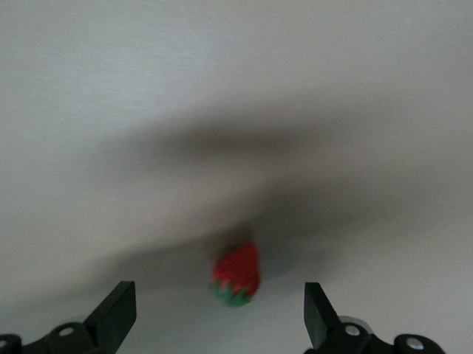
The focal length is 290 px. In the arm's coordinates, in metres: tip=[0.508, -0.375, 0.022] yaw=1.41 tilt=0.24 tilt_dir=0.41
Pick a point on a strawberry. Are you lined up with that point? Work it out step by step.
Strawberry: at (235, 274)
Spot straight below the gripper: (220, 285)
Error right in the picture ≈ 0.009 m
Error up in the picture ≈ 0.007 m
Picture right, in the arm's axes = (cos(yaw), sin(yaw)) = (cos(1.41), sin(1.41)) = (0.160, 0.987)
Picture up, in the arm's axes = (-sin(yaw), cos(yaw)) = (-0.987, 0.160)
Move = error right × picture right + error up × picture up = 0.009 × (0.160, 0.987) + 0.007 × (-0.987, 0.160) = (-0.005, 0.010) m
New position = tip + move = (0.508, -0.375) + (-0.005, 0.010) = (0.503, -0.365) m
Length of the move = √((-0.005)² + 0.010²) = 0.011 m
Lined up (within 0.02 m)? 0.011 < 0.02, so yes
